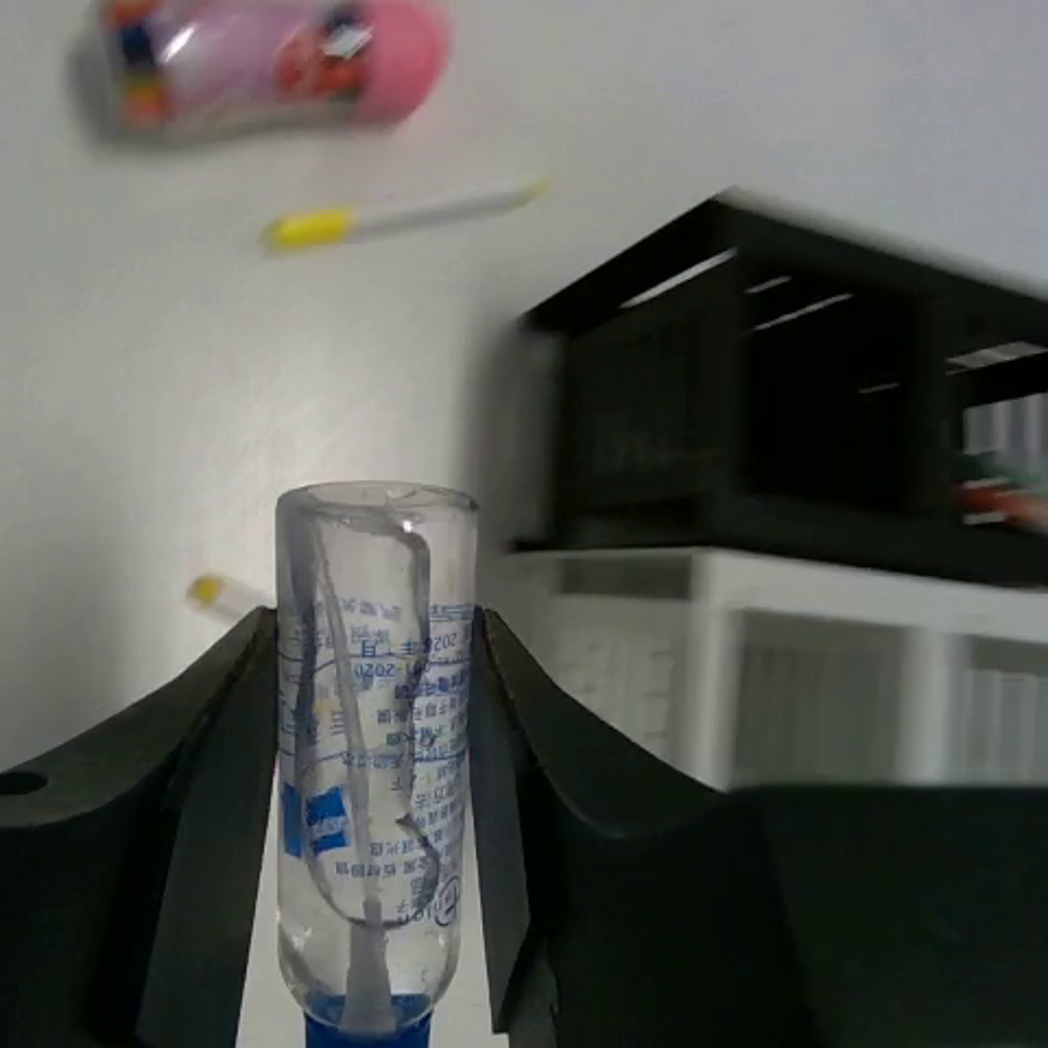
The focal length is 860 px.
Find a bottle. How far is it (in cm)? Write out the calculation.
Position in the image: (197, 64)
Opposite edges: (110, 65), (442, 65)
Apparent size = 442 − 110 = 332 px
Actual size ≈ 12.5 cm
Depth = focal length × actual size / apparent size = 860 × 12.5 / 332 = 32.4 cm
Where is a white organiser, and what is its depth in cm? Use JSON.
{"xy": [754, 697], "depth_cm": 34.0}
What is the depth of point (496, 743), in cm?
10.3
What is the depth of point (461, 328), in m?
0.37
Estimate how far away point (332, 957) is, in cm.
12.8
